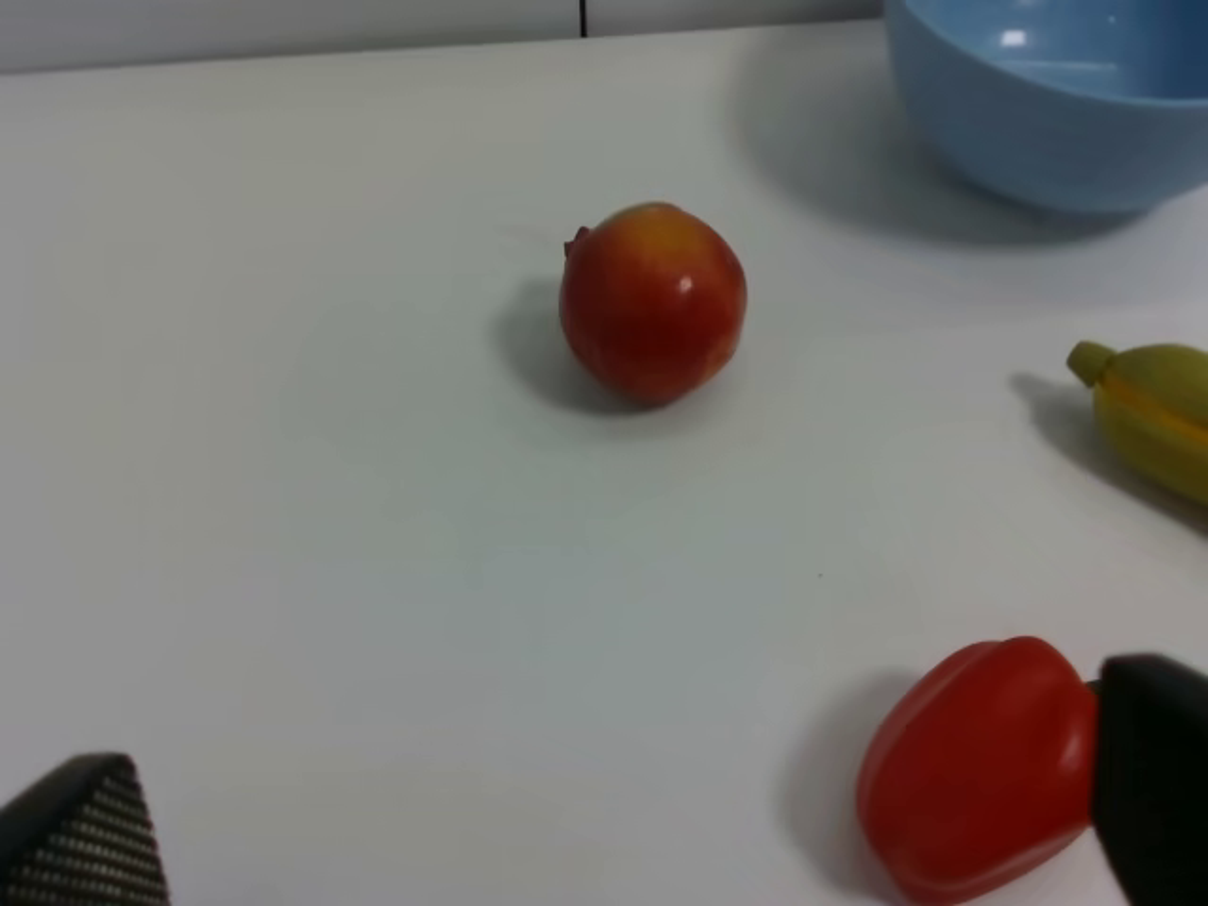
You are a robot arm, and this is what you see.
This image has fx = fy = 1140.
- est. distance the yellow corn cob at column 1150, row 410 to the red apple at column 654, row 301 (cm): 18.2
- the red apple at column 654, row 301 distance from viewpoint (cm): 42.4
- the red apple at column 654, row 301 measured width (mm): 73
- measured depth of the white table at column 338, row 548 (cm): 41.6
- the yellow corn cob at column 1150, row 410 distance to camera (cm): 41.4
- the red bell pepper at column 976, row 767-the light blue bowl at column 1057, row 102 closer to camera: red bell pepper
